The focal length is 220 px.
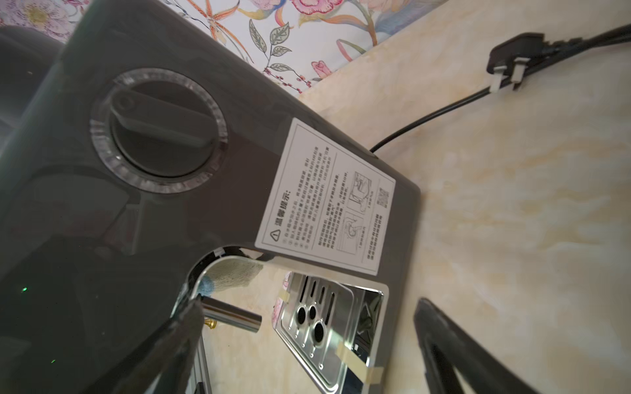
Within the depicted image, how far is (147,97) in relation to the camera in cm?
11.8

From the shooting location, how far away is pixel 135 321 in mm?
111

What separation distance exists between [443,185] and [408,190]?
3.5 cm

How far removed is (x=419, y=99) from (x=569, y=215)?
0.610ft

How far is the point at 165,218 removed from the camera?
0.120 m

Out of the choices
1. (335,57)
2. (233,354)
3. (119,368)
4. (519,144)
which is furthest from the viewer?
(335,57)

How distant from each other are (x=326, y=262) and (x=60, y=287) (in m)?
0.143

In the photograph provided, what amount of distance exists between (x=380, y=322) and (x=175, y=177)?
19.3cm

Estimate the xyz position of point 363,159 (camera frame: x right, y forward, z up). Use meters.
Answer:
(0.048, 0.191, 0.024)

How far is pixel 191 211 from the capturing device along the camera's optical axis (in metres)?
0.126

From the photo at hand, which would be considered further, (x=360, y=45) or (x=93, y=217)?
(x=360, y=45)

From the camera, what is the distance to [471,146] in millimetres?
210

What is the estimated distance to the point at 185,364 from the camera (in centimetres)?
8.0

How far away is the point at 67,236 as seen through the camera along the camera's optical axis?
0.101 meters

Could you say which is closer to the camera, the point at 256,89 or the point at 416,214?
the point at 256,89

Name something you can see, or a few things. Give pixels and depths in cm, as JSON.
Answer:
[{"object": "white warning label", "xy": [328, 201], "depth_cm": 17.1}, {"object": "steel drip tray", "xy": [328, 327], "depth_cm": 23.0}, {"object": "plug", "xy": [509, 65], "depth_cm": 18.6}]

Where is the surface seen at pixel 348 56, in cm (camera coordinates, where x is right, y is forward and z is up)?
(9.0, 49.2, 27.5)

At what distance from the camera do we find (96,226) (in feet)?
0.349
